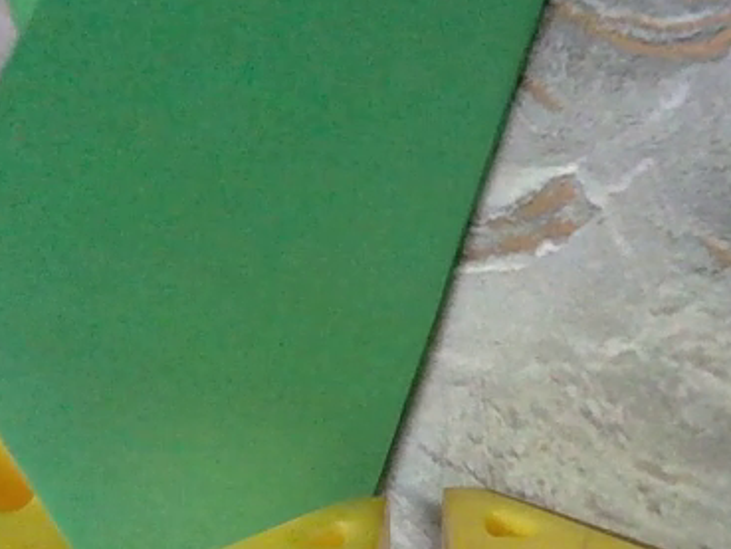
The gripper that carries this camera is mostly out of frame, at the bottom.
Is the target, the green paper at [179, 256], left or right of where the fingers are?

Left.

The green paper at [179, 256]: how far in front of the fingers, along the direction the hand points?

0.9 cm.

